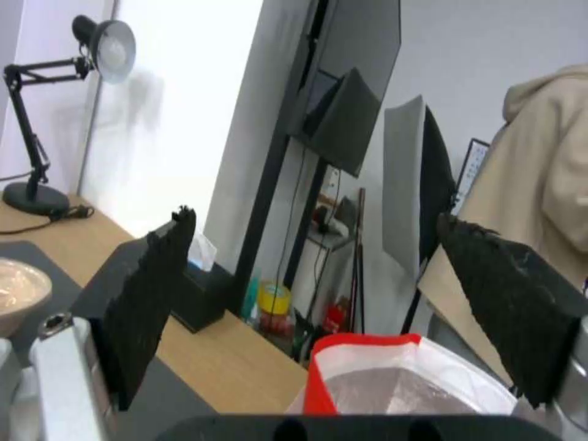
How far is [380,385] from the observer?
0.30m

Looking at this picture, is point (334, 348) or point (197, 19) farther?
point (197, 19)

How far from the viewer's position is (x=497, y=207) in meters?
0.87

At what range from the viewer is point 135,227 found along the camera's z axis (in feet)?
3.19

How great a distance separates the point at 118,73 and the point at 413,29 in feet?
8.46

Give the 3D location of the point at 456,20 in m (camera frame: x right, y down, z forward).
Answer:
(1.360, -1.274, 2.503)

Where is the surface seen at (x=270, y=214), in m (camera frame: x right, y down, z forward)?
(-0.089, -0.022, 1.097)

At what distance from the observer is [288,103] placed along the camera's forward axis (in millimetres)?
899

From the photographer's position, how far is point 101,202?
1.03m

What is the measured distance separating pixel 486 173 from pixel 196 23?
0.94m

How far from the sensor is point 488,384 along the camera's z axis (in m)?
0.30

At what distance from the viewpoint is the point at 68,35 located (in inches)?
40.98

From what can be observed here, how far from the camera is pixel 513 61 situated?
2349mm

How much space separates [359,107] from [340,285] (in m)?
2.01

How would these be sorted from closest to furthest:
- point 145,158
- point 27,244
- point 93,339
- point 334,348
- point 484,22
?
point 93,339, point 334,348, point 27,244, point 145,158, point 484,22

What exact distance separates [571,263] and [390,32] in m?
0.89

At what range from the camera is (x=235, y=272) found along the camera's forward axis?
3.234ft

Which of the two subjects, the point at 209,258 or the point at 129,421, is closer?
the point at 129,421

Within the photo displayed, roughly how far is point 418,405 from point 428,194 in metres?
1.40

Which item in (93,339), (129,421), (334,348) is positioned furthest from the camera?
(129,421)

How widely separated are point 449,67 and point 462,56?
0.357 ft

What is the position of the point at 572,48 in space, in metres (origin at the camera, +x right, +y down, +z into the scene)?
(2.054, -0.963, 2.214)

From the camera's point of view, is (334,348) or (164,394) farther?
(164,394)
